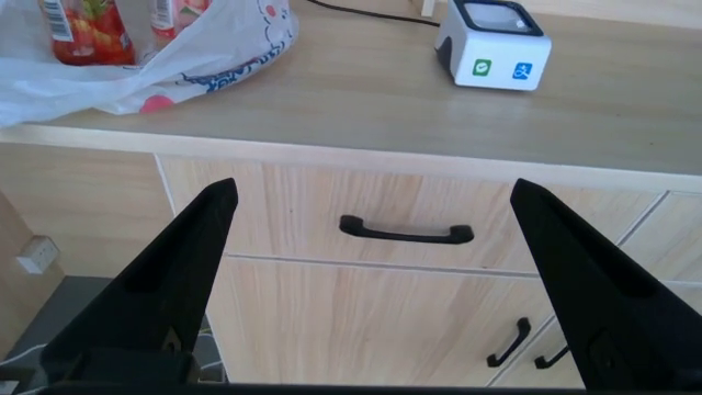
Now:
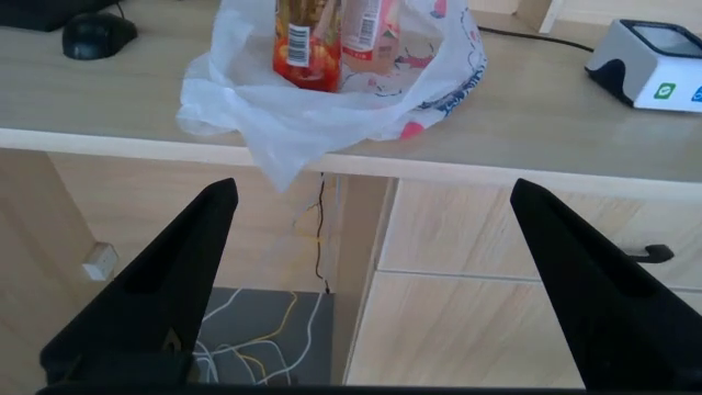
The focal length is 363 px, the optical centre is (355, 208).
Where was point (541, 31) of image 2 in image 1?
[423, 14]
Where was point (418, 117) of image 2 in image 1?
[169, 91]
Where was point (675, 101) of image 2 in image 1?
[494, 78]
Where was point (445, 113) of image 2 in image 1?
[209, 87]
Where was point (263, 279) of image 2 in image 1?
hidden
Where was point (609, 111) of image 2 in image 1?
[433, 89]
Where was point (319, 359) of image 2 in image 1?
hidden
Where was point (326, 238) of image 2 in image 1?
hidden
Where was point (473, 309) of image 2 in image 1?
[308, 295]
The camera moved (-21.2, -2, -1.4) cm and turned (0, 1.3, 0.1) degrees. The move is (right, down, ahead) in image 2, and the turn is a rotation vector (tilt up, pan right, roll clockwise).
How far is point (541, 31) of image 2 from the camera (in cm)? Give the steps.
Match in image 1: (423, 14)
Lens distortion: small
Without the rotation = (423, 14) rotated by (0, -1.3, -0.1) degrees = (414, 15)
Parallax in x = 414 − 541 = -127 px
Pixels from centre = 414 − 355 = 59 px
Depth = (focal length × move right − pixels from centre × move ahead) / parallax = (363 × (-21.2) − 59 × (-1.4)) / (-127) = (-7695.6 − (-82.6)) / (-127) = -7613 / (-127) = 59.9 cm
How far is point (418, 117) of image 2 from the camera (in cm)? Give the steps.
Match in image 1: (169, 91)
Lens distortion: small
Without the rotation = (169, 91) rotated by (0, -1.3, -0.1) degrees = (158, 90)
Parallax in x = 158 − 418 = -260 px
Pixels from centre = 158 − 355 = -197 px
Depth = (focal length × move right − pixels from centre × move ahead) / parallax = (363 × (-21.2) − (-197) × (-1.4)) / (-260) = (-7695.6 − 275.8) / (-260) = -7971.4 / (-260) = 30.7 cm
